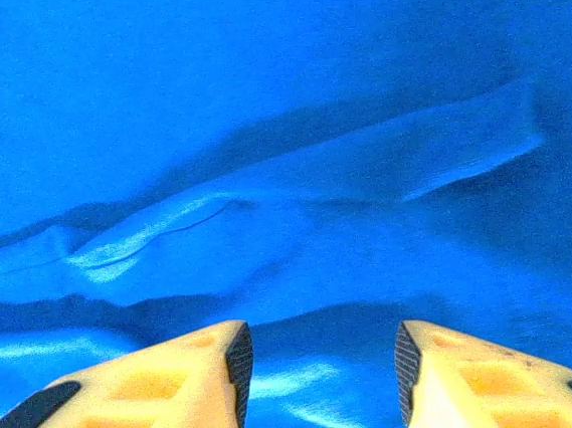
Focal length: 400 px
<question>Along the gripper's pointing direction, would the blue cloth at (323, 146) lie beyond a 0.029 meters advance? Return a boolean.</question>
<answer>True</answer>
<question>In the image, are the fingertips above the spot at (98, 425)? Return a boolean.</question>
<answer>True</answer>
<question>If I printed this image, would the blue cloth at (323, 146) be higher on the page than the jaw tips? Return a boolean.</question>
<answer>True</answer>
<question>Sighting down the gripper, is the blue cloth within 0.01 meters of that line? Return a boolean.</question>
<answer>False</answer>
